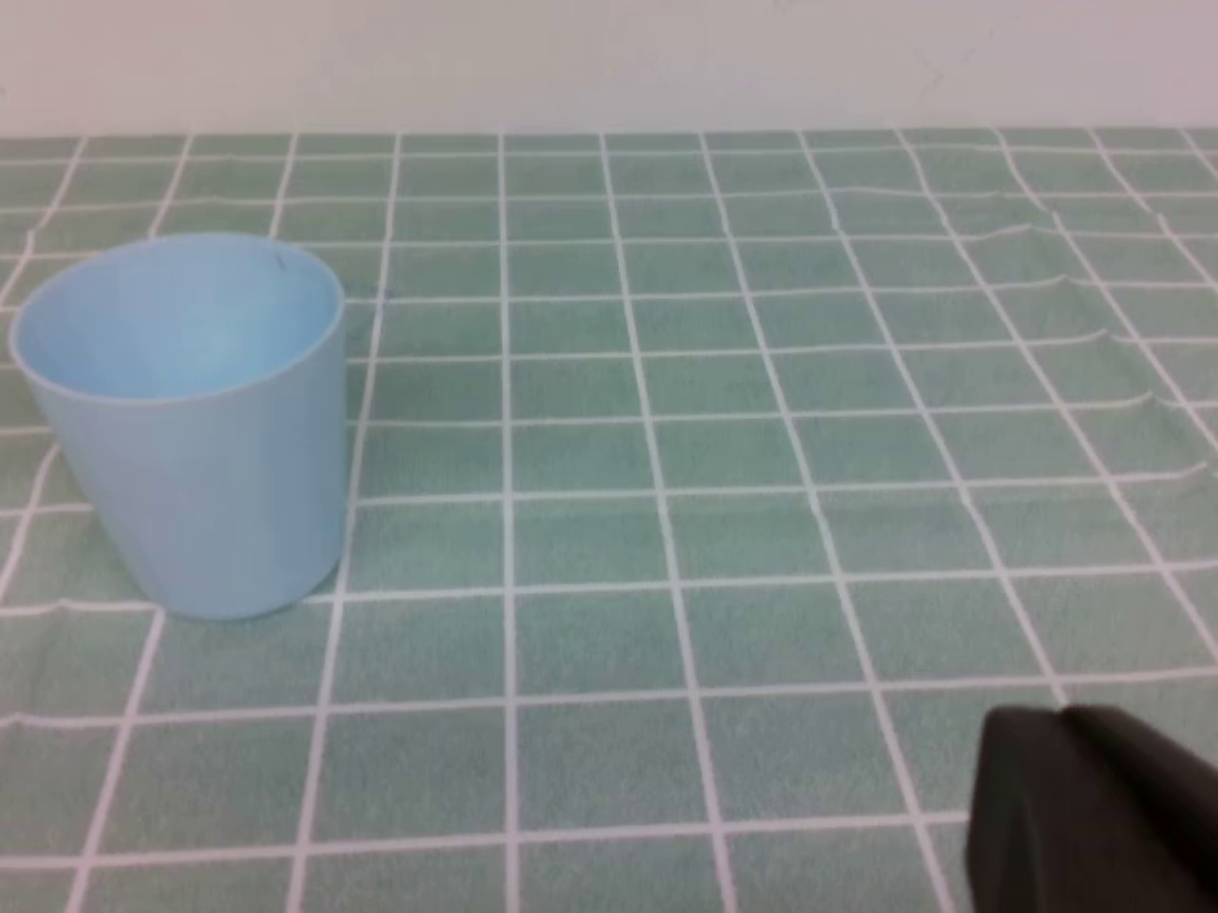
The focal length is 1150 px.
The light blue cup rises 8.6 centimetres from the table.
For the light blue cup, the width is 6.8 centimetres.
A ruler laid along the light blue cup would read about 10.2 centimetres.
